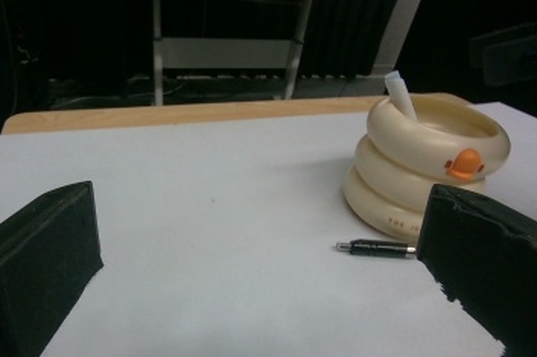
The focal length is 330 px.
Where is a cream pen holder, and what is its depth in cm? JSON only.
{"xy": [449, 148], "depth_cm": 22.5}
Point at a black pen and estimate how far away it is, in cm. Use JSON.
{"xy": [362, 246], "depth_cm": 26.0}
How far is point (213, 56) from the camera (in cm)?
171.7
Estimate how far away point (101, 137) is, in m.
0.365
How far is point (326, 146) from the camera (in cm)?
40.0
